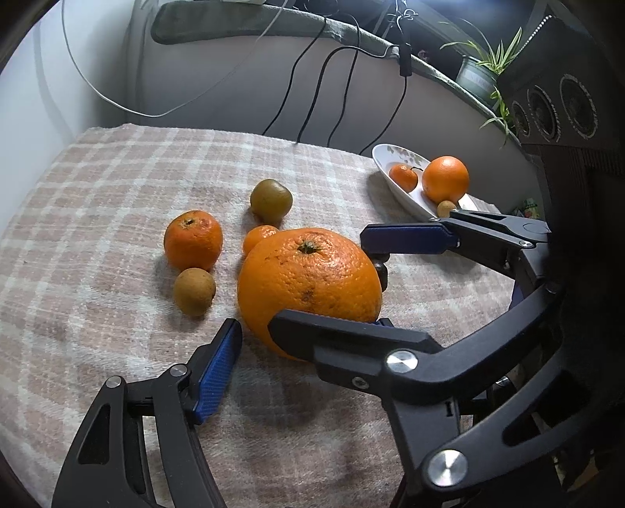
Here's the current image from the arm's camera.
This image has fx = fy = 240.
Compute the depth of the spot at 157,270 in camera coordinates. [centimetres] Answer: 13.1
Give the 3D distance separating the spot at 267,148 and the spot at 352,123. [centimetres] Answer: 24.5
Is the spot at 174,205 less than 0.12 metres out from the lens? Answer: no
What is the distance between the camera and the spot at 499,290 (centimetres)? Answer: 23.6
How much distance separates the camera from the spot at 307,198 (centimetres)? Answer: 21.9
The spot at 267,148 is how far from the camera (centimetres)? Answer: 25.6
